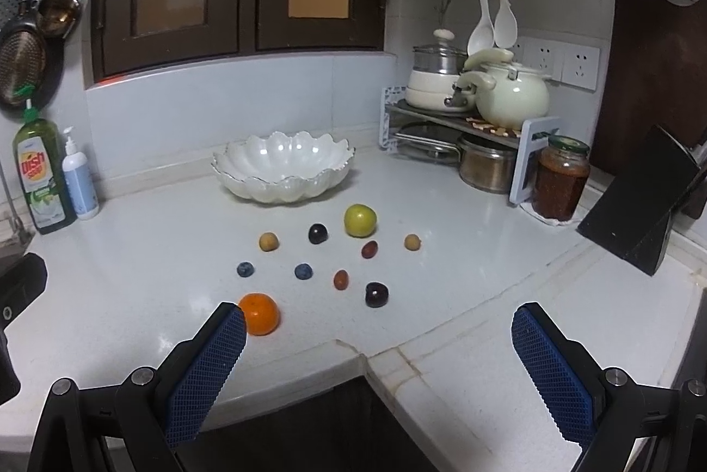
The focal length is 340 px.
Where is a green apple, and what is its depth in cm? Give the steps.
Pixel: (360, 220)
Edges: (343, 221), (377, 221)
Span in the image = 377 − 343 = 34 px
Real span ≈ 4.9 cm
Depth = focal length × real span / span in the image = 340 × 4.9 / 34 = 49.0 cm
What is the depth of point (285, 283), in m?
0.40
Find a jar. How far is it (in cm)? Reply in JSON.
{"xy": [561, 178], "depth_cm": 53.2}
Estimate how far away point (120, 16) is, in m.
0.49
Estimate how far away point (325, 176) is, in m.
0.56
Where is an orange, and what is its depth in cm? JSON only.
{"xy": [259, 313], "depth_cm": 31.6}
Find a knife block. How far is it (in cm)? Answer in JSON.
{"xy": [652, 197], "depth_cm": 39.9}
